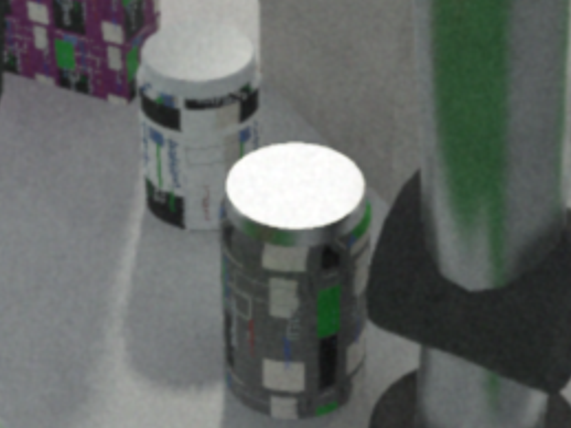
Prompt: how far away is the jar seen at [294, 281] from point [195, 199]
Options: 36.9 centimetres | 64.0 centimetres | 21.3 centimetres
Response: 21.3 centimetres

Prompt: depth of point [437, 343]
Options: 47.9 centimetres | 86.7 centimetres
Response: 86.7 centimetres

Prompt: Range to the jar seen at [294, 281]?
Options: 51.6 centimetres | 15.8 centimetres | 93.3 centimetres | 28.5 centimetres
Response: 93.3 centimetres

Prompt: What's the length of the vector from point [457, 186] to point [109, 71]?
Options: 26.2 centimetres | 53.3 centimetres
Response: 53.3 centimetres

